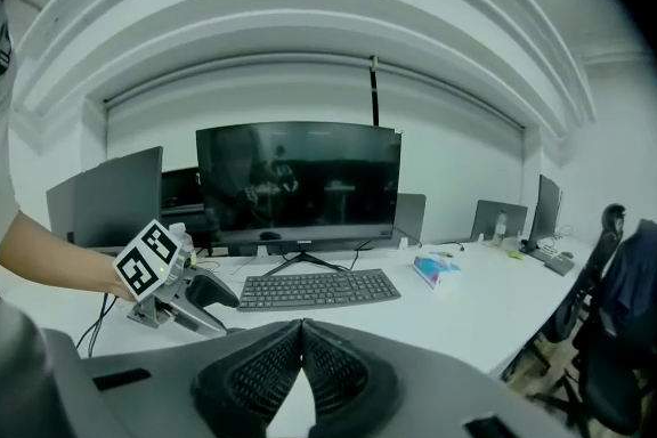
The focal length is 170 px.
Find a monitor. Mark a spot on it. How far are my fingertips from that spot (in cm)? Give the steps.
Where the fingertips would meet: at (294, 315), depth ≈ 10.7 cm
Monitor: at (297, 185), depth ≈ 48.2 cm
Forward = object depth - fingertip depth = 48.2 - 10.7 = 37.5 cm
Right of the fingertips ≈ -1.7 cm
Down from the fingertips ≈ -19.4 cm
Distance = √(forward² + right² + down²) = √(37.5² + (-1.7)² + (-19.4)²) = 42.3 cm
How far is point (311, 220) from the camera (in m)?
0.52
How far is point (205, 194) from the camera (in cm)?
46.3
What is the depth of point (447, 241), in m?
1.04
